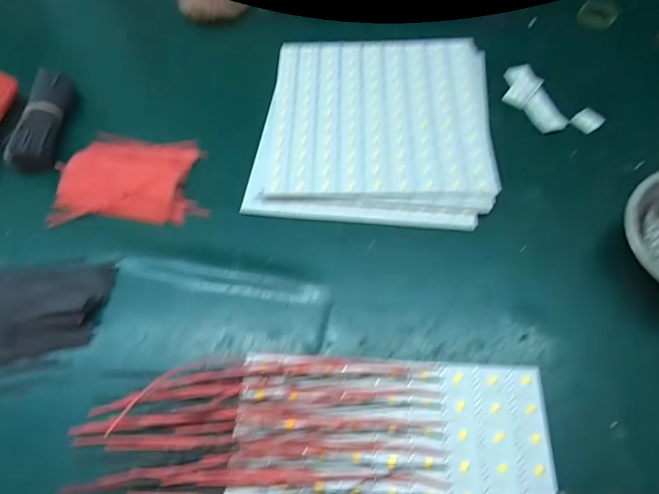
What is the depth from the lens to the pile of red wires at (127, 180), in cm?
45.7
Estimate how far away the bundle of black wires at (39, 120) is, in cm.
48.7
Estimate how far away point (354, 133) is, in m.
0.469
